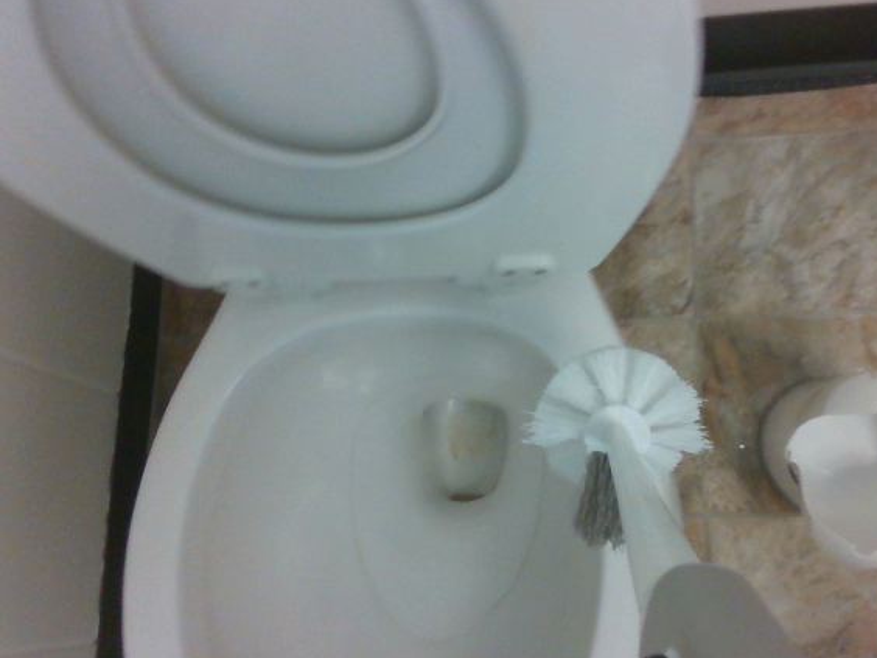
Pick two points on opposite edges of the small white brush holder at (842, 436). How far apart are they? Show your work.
Physical size ≈ 14.4 cm
Opposite edges: (829, 553), (854, 376)
Size in the image = √((854 − 829)² + (553 − 376)²) = 179 px
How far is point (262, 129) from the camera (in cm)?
47.5
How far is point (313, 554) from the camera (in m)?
0.74
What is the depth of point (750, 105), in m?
1.01
